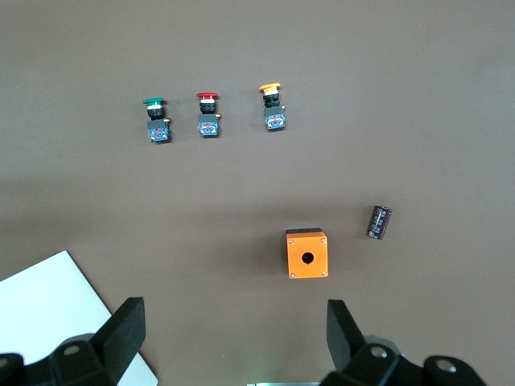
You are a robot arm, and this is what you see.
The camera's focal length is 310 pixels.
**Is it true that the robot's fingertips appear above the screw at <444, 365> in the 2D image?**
Yes.

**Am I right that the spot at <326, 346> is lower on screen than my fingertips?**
Yes.

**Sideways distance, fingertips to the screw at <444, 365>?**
The TCP must translate sideways to align with the screw at <444, 365>, by 6.7 centimeters to the right.

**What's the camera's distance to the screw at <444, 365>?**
The depth of the screw at <444, 365> is 9.5 centimeters.

